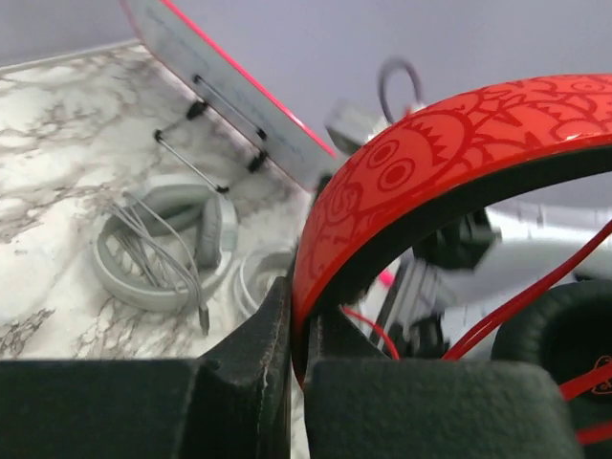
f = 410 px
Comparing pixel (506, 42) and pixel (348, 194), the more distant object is pixel (506, 42).
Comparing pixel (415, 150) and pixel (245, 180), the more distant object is pixel (245, 180).
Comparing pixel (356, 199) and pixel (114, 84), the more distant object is pixel (114, 84).
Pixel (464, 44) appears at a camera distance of 694 millimetres.
